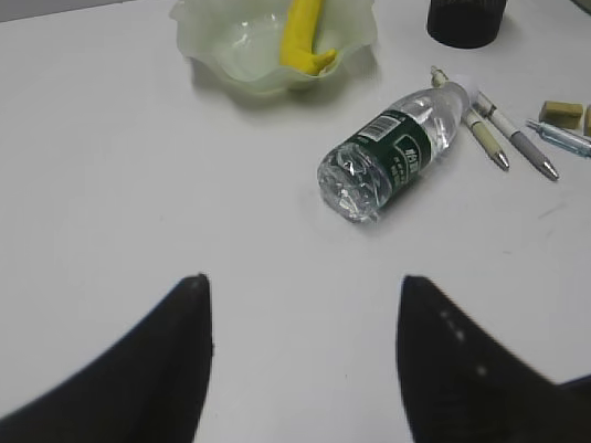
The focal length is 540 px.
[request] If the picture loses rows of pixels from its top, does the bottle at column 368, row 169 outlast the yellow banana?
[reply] Yes.
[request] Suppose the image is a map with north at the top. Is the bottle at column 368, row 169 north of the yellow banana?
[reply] No.
